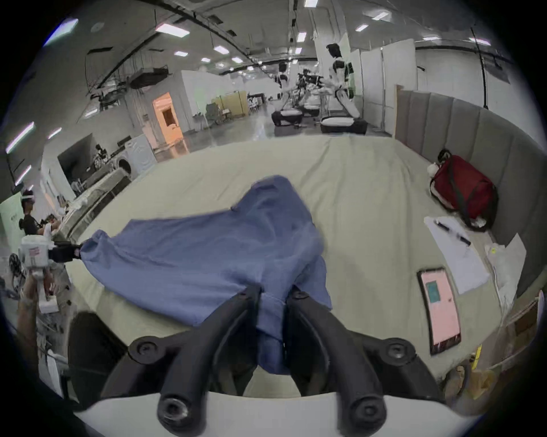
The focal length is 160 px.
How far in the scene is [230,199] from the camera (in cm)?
47.8

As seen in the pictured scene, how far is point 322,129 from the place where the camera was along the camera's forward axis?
2.199m

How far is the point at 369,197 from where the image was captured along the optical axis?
0.393 m

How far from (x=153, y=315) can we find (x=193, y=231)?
218mm

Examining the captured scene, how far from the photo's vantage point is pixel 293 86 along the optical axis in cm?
271.3

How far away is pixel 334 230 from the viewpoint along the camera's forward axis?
0.332 m

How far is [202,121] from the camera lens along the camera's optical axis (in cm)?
565.8

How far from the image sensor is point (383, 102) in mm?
2047

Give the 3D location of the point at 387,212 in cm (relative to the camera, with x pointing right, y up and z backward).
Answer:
(28.7, 1.6, -34.1)

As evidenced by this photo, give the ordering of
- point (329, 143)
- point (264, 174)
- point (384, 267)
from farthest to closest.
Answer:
point (329, 143) → point (264, 174) → point (384, 267)

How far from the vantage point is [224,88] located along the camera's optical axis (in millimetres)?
5551

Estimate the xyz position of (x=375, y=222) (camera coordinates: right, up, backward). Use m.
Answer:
(0.236, -0.008, -0.327)

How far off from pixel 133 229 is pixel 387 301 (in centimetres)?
71.6

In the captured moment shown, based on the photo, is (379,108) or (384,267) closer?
(384,267)

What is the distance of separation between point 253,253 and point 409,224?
1.198 feet

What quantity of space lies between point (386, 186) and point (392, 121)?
9.330ft

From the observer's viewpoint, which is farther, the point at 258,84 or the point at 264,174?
the point at 258,84

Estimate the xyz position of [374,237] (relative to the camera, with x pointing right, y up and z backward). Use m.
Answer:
(0.211, -0.040, -0.296)

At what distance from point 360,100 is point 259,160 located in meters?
3.987

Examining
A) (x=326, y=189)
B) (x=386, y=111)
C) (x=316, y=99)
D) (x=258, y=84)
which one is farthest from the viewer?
(x=258, y=84)

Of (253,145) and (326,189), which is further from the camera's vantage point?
(253,145)

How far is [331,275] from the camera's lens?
258 millimetres

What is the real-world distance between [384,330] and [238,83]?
325.81 inches
